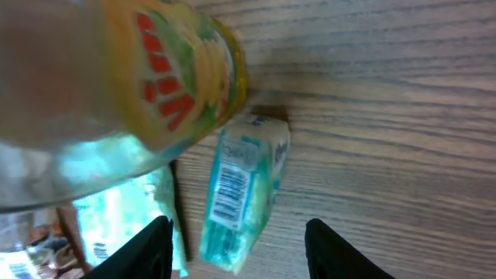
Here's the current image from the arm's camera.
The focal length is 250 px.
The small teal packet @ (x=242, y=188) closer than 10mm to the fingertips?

No.

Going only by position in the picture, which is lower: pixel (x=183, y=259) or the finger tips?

Pixel (x=183, y=259).

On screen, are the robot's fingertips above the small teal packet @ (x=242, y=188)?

No.

